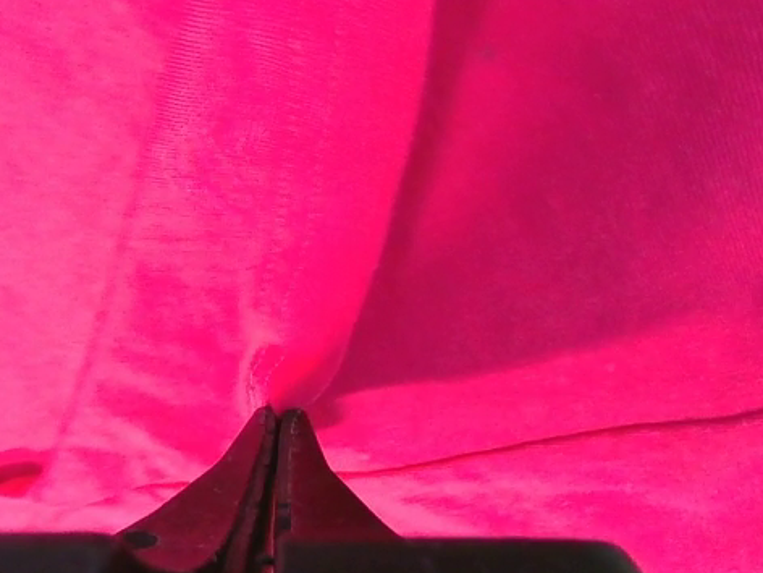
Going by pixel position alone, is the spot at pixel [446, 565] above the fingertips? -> no
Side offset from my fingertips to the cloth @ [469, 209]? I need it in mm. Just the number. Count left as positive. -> -37
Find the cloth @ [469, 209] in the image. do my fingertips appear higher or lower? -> lower
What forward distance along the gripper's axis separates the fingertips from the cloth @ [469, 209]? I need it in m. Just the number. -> 0.017
